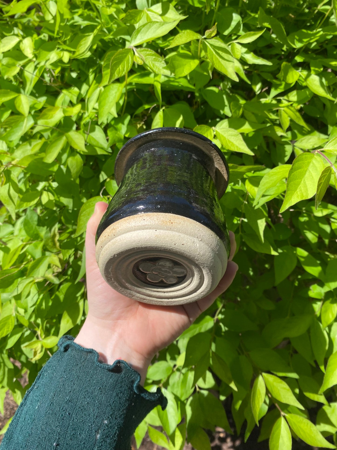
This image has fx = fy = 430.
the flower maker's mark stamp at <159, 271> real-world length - 4.2 cm
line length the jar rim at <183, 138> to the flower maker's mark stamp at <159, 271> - 10.3 cm
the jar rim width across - 7.8 cm
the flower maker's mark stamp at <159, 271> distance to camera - 33.3 cm
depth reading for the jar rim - 31.9 cm
